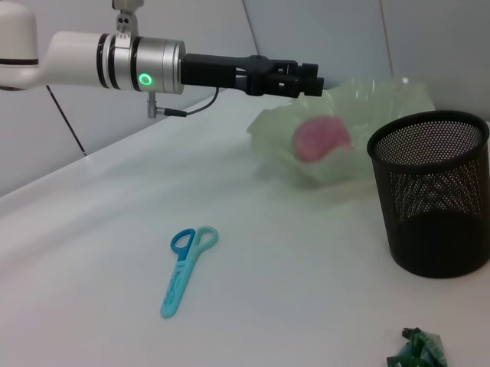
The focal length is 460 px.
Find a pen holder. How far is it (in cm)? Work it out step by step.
Position in the image: (429, 156)
Edge pixels: (427, 112), (430, 277)
Apparent size = √((430 − 427)² + (277 − 112)²) = 165 px
Real size ≈ 12.8 cm
Distance = focal length × real size / apparent size = 460 × 12.8 / 165 = 35.7 cm
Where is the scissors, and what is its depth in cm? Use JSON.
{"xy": [187, 254], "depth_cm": 47.3}
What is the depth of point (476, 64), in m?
0.518
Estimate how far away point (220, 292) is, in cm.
41.8
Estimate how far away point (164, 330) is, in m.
0.398
